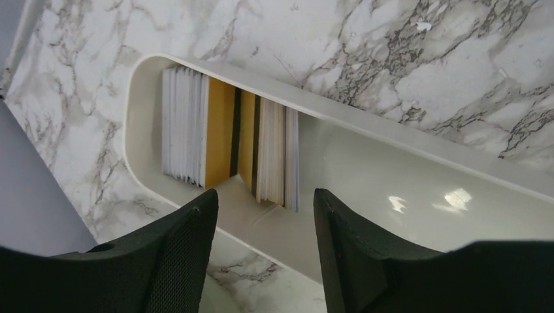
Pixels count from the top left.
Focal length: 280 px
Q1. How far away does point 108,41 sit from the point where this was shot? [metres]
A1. The camera is 0.304m from point 108,41.

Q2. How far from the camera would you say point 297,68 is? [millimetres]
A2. Estimated at 228mm.

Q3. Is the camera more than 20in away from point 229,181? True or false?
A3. False

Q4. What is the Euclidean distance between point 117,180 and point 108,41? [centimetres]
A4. Roughly 16.2cm.

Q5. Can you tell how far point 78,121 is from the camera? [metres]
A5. It's about 0.355m away.

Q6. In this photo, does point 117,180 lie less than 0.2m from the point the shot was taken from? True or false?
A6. False

